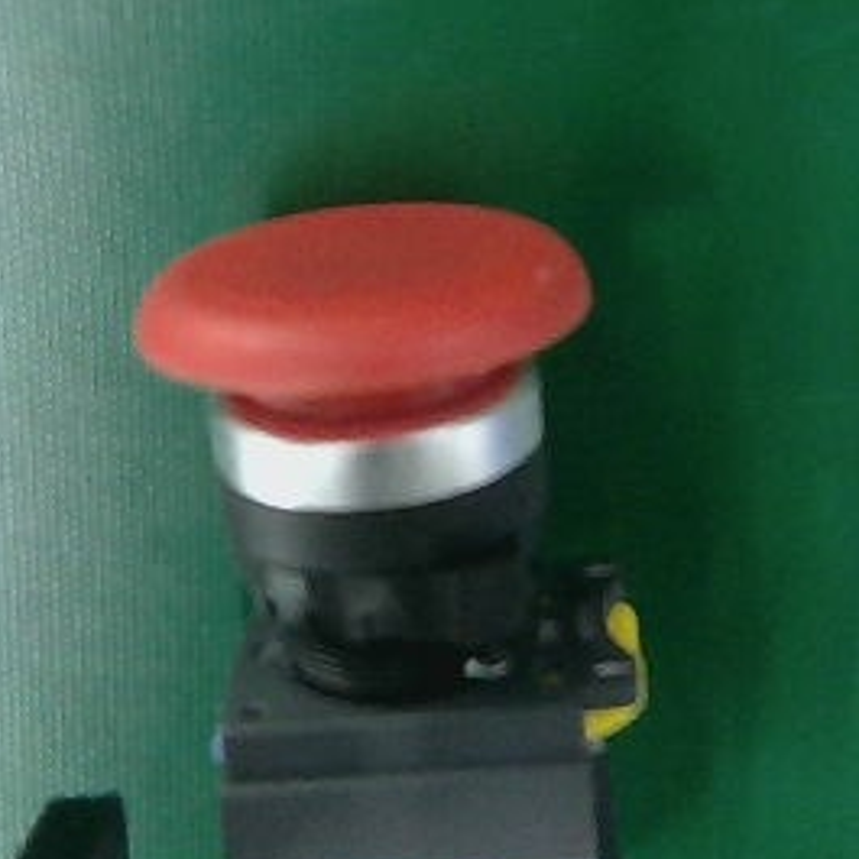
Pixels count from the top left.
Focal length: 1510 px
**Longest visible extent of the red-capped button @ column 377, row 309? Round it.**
Approximately 4 cm.

